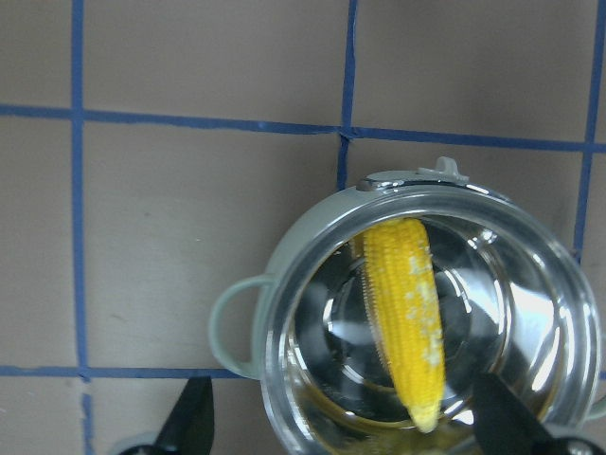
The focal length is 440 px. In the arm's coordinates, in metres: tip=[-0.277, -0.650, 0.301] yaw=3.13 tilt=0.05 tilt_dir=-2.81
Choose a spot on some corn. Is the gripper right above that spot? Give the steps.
Corn: at (401, 293)
Spot straight below the gripper: (305, 260)
Error right in the picture ≈ 0.073 m
Error up in the picture ≈ -0.013 m
Picture right, in the arm's axes = (cos(yaw), sin(yaw)) = (cos(3.13), sin(3.13)) = (-1.000, 0.012)
Picture up, in the arm's axes = (-sin(yaw), cos(yaw)) = (-0.012, -1.000)
Move = error right · picture right + error up · picture up = 0.073 · (-1.000, 0.012) + (-0.013) · (-0.012, -1.000) = (-0.073, 0.014) m
New position = tip + move = (-0.277, -0.650) + (-0.073, 0.014) = (-0.350, -0.636) m
Length of the move = √((-0.073)² + 0.014²) = 0.074 m
Lined up (within 0.02 m)? 0.074 ≥ 0.02, so no
